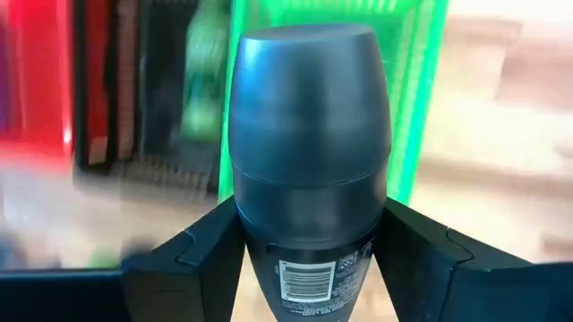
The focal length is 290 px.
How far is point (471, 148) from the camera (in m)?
0.209
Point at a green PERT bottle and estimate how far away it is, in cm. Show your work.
Position in the image: (208, 30)
Edge pixels: (185, 69), (225, 71)
Apparent span = √((225 - 185)² + (71 - 69)²) = 40 px
Real span ≈ 3.2 cm
Distance = focal length · real span / apparent span = 290 · 3.2 / 40 = 23.2 cm
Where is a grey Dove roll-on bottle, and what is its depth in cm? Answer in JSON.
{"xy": [309, 117], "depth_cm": 6.6}
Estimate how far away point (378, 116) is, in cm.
7.2
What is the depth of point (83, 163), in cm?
20.6
